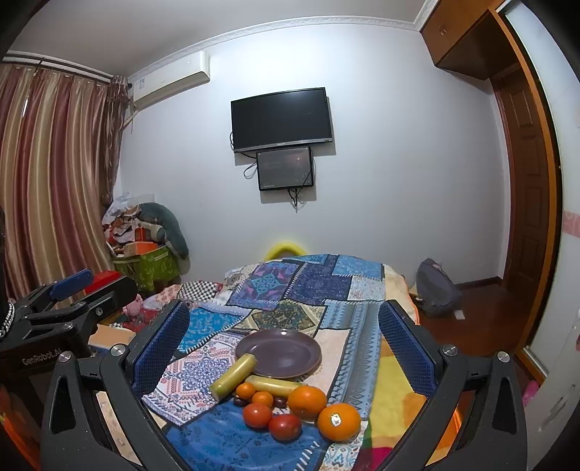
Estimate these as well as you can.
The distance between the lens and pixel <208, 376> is 37.5 cm.
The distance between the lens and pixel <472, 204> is 136.4 cm.
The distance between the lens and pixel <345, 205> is 156.4 cm.
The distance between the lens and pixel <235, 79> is 146.6 cm.
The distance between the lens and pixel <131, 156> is 176.1 cm.
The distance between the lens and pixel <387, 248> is 157.9 cm.
